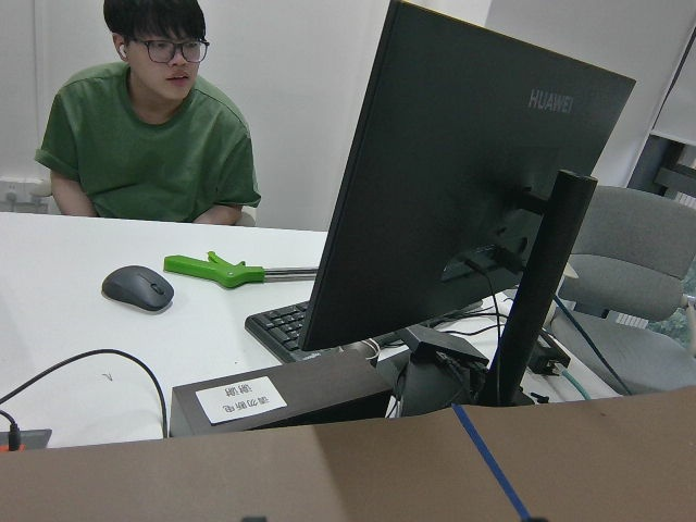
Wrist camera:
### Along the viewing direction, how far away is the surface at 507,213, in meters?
~0.596 m.

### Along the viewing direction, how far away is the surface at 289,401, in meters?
~0.519 m.

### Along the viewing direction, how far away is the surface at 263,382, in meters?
~0.539 m.

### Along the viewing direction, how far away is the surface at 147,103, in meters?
~1.170 m.

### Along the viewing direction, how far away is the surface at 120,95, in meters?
~1.181 m.

